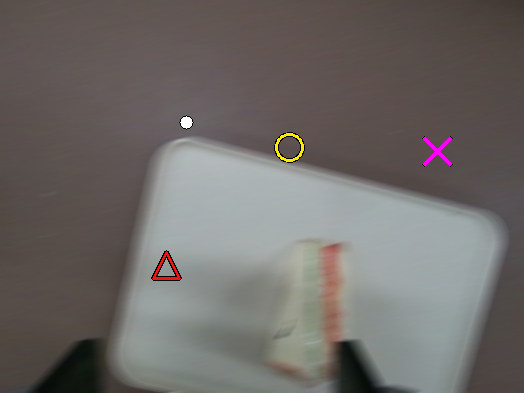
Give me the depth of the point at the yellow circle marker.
Approximately 42.4 cm.
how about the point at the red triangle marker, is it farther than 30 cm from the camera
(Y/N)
Y
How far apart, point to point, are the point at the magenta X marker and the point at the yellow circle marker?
Somewhere around 16.1 cm.
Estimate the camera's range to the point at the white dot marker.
Its depth is about 41.5 cm.
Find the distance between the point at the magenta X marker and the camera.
I'd say 43.5 cm.
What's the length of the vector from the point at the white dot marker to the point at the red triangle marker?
They're about 15.2 cm apart.
